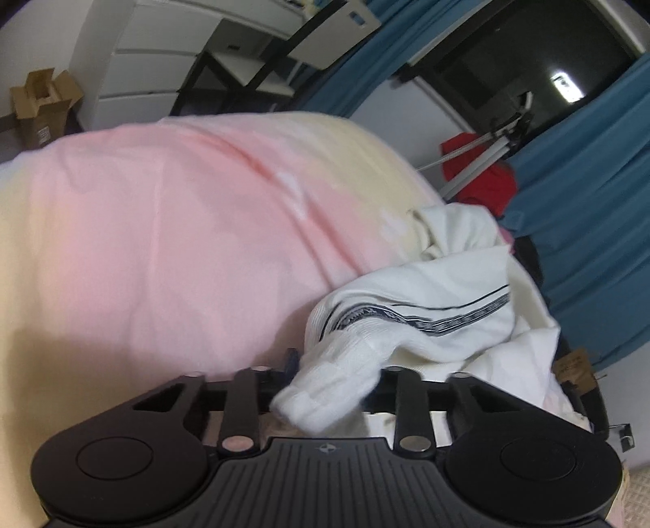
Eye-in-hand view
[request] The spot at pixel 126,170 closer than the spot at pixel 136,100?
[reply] yes
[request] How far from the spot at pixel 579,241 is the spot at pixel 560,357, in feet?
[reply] 2.3
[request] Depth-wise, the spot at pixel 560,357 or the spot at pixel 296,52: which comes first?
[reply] spot at pixel 296,52
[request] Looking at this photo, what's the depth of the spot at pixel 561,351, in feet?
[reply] 4.7
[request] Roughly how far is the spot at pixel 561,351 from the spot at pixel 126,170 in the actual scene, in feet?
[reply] 6.9
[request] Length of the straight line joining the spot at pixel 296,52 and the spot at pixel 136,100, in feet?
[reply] 2.2
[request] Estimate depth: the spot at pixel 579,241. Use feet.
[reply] 4.2
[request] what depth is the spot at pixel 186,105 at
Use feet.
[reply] 4.6
